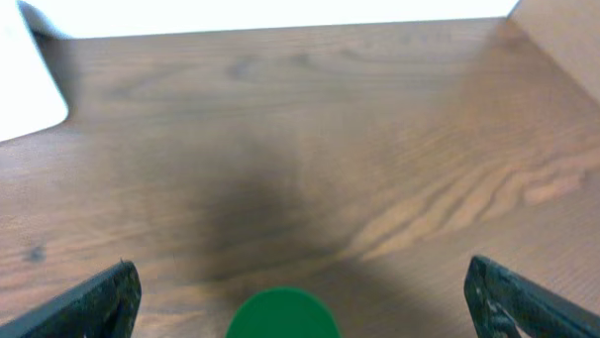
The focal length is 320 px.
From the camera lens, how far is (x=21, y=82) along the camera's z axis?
0.877 feet

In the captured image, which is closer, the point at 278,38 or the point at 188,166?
the point at 188,166

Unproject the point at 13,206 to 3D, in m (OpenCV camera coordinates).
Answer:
(-0.241, 0.032, 0.265)

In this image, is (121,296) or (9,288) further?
(9,288)

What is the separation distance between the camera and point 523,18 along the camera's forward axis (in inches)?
23.69

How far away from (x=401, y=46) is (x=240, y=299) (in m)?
0.435

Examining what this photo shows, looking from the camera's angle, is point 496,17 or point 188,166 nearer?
point 188,166

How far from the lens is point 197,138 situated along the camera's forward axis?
0.337 metres

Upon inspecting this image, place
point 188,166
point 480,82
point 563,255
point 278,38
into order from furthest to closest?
point 480,82, point 278,38, point 563,255, point 188,166

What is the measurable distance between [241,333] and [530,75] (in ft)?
1.925

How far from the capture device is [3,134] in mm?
285

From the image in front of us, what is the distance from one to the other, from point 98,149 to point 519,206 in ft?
1.491

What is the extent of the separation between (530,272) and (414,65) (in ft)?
1.004

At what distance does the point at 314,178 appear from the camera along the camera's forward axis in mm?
336

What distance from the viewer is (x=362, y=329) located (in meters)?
0.264

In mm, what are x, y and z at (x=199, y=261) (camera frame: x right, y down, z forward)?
(-85, 78, 270)

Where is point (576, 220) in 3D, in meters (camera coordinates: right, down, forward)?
(0.319, 0.059, 0.370)

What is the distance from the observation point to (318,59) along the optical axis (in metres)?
0.442

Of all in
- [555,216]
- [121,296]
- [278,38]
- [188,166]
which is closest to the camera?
[121,296]

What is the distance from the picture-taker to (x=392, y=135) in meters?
0.391

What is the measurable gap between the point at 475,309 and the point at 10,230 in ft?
1.078

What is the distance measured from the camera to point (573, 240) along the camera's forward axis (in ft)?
1.161

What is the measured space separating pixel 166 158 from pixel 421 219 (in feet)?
0.871
